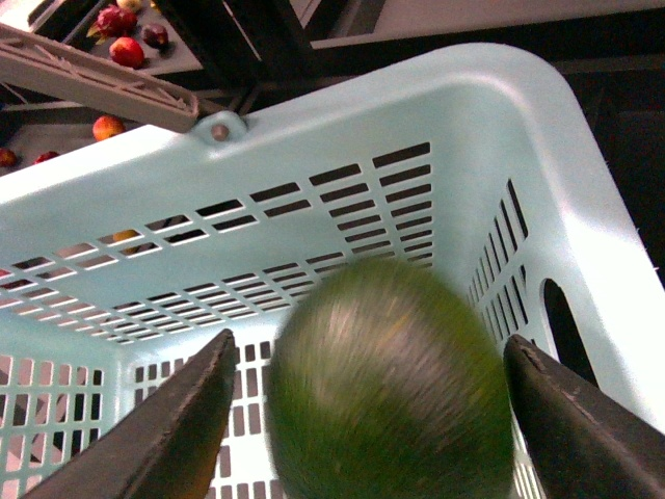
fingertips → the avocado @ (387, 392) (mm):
18
